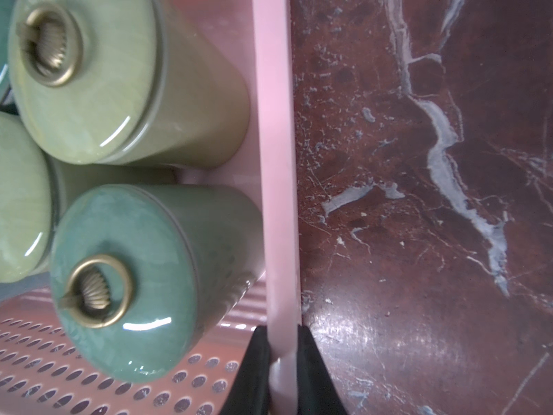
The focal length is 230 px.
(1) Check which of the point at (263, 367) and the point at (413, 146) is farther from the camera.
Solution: The point at (413, 146).
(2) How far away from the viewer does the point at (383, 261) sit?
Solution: 14.8 centimetres.
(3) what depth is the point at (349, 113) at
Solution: 14.6 centimetres.
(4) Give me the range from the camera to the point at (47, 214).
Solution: 10.6 centimetres.
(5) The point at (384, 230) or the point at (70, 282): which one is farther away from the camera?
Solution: The point at (384, 230).
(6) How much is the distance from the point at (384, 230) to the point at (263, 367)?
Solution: 10.9 centimetres.
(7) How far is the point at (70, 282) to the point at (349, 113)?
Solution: 15.8 centimetres.
